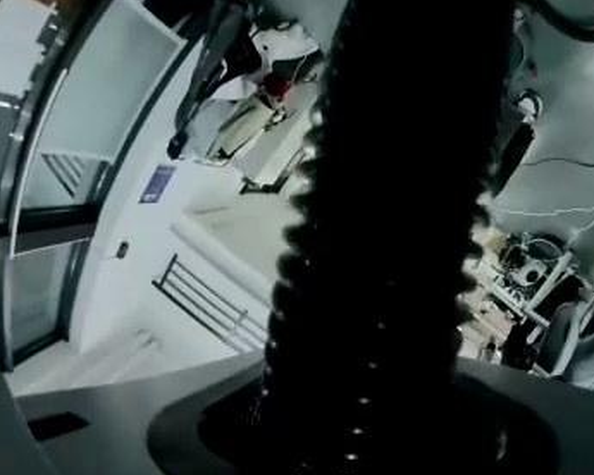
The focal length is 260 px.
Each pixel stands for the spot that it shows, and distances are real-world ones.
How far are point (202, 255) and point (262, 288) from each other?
902 mm

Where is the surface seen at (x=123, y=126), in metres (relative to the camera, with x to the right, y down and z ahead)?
(-1.644, -0.983, 2.155)

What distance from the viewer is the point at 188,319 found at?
13.095ft

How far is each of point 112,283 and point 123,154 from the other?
1576mm

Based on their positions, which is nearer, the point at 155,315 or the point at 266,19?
the point at 266,19

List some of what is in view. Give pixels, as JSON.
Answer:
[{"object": "hose", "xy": [386, 209]}]

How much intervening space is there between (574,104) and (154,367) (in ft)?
19.194

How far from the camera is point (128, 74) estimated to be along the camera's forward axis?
5.954 feet

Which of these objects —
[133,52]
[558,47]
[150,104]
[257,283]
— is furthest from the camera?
[257,283]

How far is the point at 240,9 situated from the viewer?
62.81 inches

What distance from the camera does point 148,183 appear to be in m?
2.510

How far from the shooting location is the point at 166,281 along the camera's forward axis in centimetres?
394.3

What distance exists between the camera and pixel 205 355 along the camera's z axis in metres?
4.088

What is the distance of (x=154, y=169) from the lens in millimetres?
2456

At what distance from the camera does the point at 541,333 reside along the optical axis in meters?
1.718

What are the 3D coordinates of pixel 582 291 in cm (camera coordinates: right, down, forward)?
(298.3, 65.2, 172.6)

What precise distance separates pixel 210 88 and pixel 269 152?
5.403 feet

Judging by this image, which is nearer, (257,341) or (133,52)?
(133,52)
